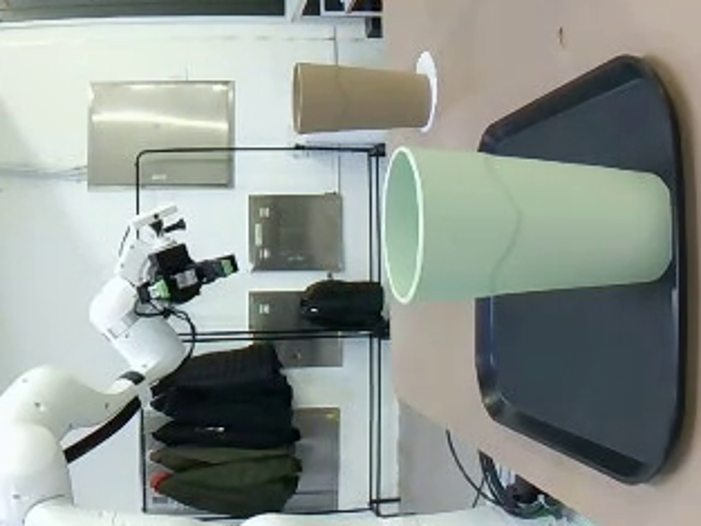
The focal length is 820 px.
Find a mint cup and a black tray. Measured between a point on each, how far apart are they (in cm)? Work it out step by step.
Mint cup: at (480, 224), depth ~ 39.9 cm
Black tray: at (578, 368), depth ~ 55.2 cm
Difference across the image ~ 14.3 cm
Depth difference = 55.2 - 39.9 = 15.3 cm
Total distance = sqrt(difference across the image**2 + depth difference**2) = sqrt(14.3**2 + 15.3**2) = 20.9 cm
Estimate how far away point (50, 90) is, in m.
4.438
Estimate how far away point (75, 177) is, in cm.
448.8
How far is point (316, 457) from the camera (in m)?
4.223
